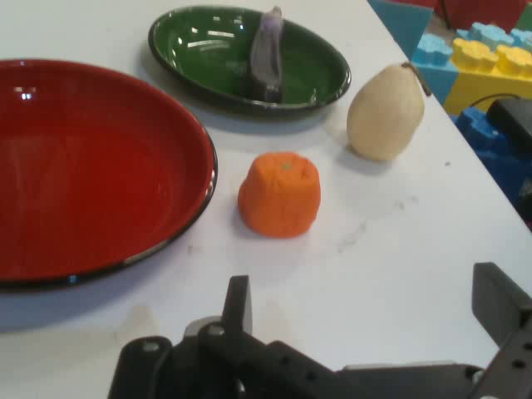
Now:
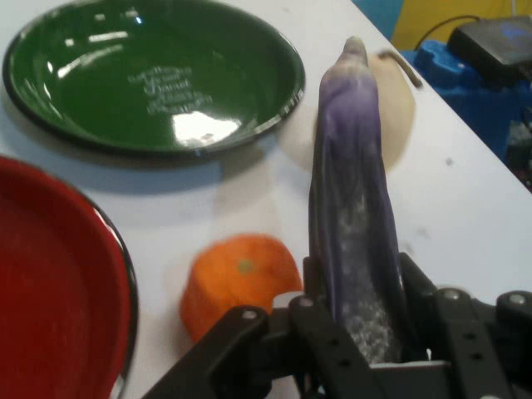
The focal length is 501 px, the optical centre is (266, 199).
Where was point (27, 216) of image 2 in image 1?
[153, 119]
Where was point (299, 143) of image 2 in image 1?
[336, 129]
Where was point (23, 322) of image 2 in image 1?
[142, 175]
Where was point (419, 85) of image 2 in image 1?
[429, 94]
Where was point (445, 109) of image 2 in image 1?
[455, 133]
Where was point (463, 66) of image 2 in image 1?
[497, 133]
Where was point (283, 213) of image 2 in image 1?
[316, 164]
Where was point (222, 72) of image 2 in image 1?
[293, 73]
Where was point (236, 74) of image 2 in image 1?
[303, 76]
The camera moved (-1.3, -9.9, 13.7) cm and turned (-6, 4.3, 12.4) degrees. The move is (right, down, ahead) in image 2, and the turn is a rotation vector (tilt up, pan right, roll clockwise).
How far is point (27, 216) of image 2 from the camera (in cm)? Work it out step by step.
Match in image 1: (153, 119)
Lens distortion: small
Corrected for the turn = (153, 119) rotated by (6, -4.3, -12.4) degrees = (89, 94)
Disparity in y = 94 - 216 = -122 px
Pixels from centre = 94 - 199 = -105 px
Depth = (focal length × move down - pixels from centre × move ahead) / disparity = (501 × (-9.9) - (-105) × 13.7) / (-122) = (-4959.9 - (-1438.5)) / (-122) = -3521.4 / (-122) = 28.9 cm
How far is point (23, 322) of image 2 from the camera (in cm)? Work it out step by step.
Match in image 1: (142, 175)
Lens distortion: small
Corrected for the turn = (142, 175) rotated by (6, -4.3, -12.4) degrees = (92, 154)
Disparity in y = 154 - 322 = -168 px
Pixels from centre = 154 - 199 = -45 px
Depth = (focal length × move down - pixels from centre × move ahead) / disparity = (501 × (-9.9) - (-45) × 13.7) / (-168) = (-4959.9 - (-616.5)) / (-168) = -4343.4 / (-168) = 25.9 cm
